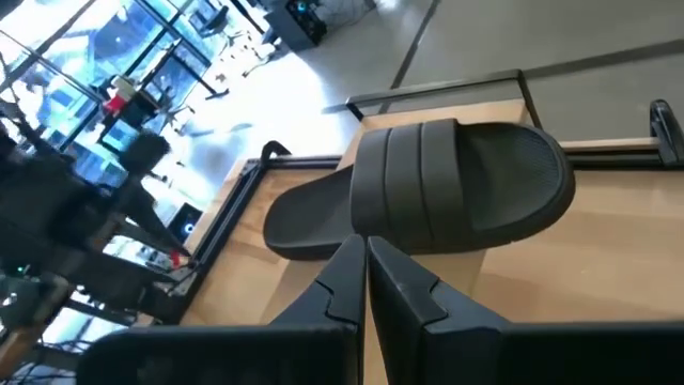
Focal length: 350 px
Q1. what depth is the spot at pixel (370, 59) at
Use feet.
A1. 9.0

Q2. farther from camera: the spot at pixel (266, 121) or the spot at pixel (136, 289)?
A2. spot at pixel (266, 121)

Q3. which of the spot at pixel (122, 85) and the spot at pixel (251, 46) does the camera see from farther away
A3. spot at pixel (251, 46)

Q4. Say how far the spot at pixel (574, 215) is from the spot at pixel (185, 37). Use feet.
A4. 16.5

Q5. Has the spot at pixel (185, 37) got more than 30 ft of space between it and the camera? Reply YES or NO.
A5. NO

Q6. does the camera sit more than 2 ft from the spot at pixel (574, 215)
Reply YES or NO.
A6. NO

